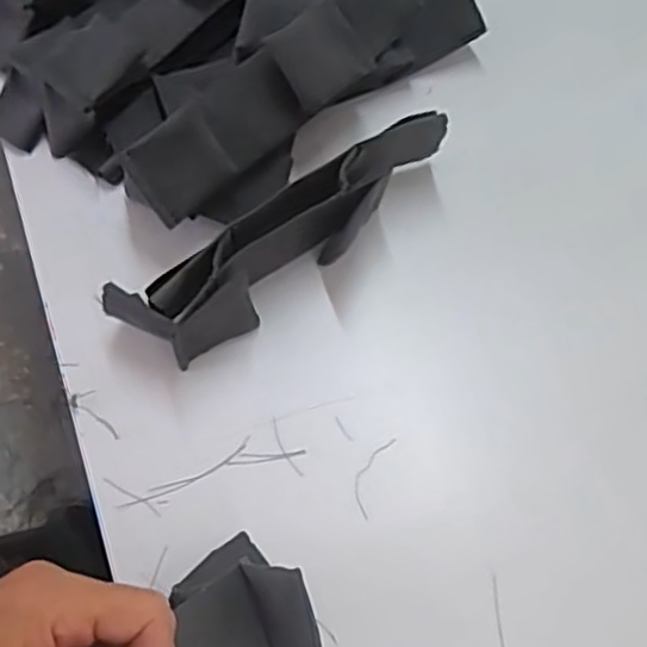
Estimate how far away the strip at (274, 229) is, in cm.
40.8
